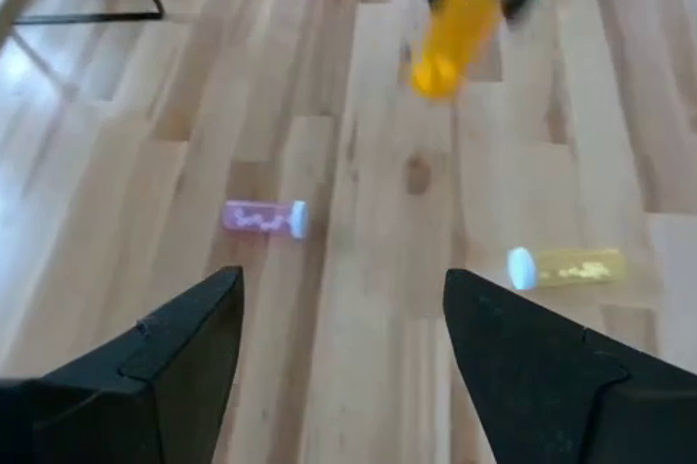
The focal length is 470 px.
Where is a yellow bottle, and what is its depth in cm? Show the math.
Pixel: (557, 268)
Endpoints: (508, 269), (624, 269)
Apparent size = 624 - 508 = 116 px
Real size: about 7.7 cm
Distance from the camera = focal length * real size / apparent size = 470 * 7.7 / 116 = 31.2 cm
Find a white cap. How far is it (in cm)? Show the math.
Pixel: (523, 265)
Endpoints: (516, 248), (526, 288)
Apparent size = sqrt((526 - 516)^2 + (288 - 248)^2) = 41 px
Real size: about 2.7 cm
Distance from the camera = focal length * real size / apparent size = 470 * 2.7 / 41 = 31.0 cm
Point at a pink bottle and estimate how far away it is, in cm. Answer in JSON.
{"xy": [248, 215], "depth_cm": 35.8}
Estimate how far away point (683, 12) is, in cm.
40.4
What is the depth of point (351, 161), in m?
0.376
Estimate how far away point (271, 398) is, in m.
0.301
